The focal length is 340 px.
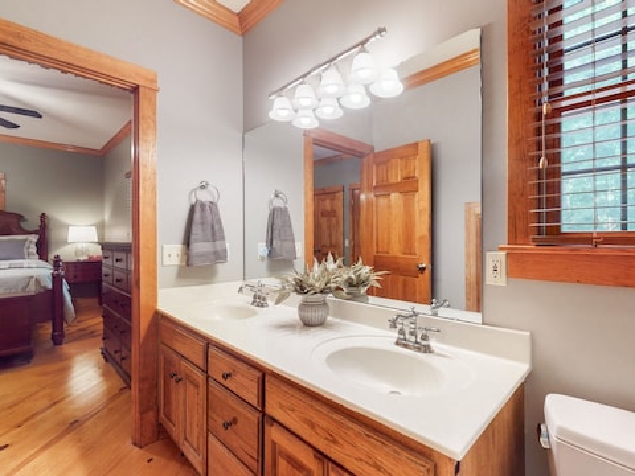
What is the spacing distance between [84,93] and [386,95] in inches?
136

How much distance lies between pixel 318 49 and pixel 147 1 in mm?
981

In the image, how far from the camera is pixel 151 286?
1.93 m

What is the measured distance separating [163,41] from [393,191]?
1.57 meters

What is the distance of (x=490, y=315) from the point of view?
1.05 meters

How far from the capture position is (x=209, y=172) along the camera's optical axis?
2120 mm

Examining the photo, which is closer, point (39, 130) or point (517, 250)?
point (517, 250)

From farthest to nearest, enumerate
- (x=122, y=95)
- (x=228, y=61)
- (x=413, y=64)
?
1. (x=122, y=95)
2. (x=228, y=61)
3. (x=413, y=64)

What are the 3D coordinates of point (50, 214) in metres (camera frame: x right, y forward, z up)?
(-3.95, 5.53, 0.35)

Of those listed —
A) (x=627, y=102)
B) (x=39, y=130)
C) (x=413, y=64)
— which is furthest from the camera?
(x=39, y=130)

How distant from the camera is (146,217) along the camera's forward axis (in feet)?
6.26

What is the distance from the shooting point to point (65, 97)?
368 centimetres

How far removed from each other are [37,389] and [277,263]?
2.21 m

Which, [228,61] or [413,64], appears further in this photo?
[228,61]

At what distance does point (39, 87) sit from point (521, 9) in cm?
415

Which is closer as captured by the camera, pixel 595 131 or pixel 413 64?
pixel 595 131

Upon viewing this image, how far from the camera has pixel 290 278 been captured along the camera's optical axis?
4.95ft

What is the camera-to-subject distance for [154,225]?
193 centimetres

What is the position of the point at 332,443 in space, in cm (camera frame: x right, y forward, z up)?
(4, 84, -52)

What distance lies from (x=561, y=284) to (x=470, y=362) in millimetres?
353

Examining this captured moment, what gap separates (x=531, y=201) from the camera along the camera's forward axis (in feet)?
3.14

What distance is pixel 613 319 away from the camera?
2.66ft

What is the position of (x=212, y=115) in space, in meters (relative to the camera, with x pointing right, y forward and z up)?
(-0.63, 2.14, 0.75)
